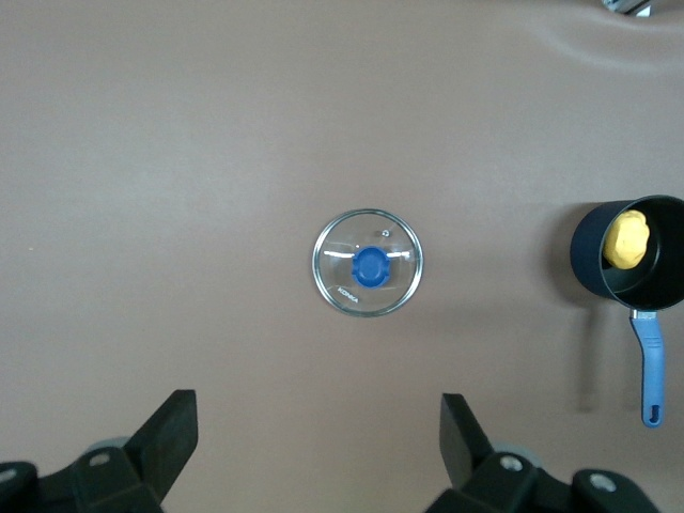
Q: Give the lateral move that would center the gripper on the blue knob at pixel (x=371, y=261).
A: right 5 centimetres
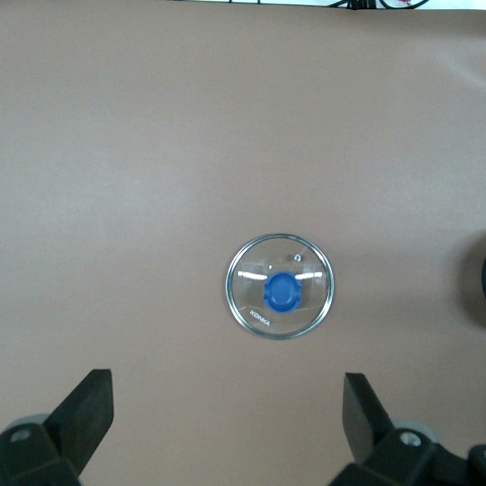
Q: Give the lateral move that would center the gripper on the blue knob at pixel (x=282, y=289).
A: right 5 centimetres
